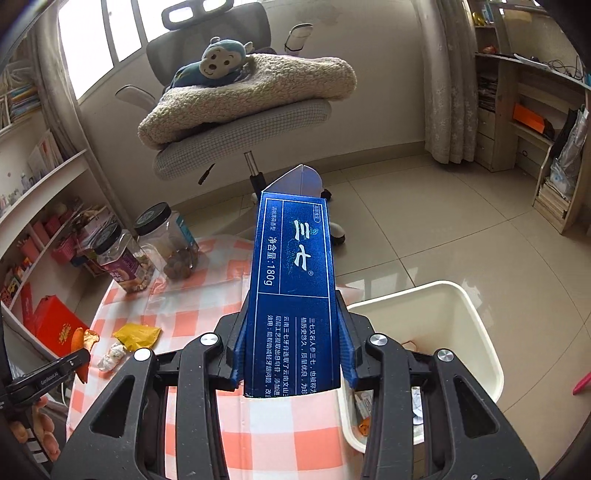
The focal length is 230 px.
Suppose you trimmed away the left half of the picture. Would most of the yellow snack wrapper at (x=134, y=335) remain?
no
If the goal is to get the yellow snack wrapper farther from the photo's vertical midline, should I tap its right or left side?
right
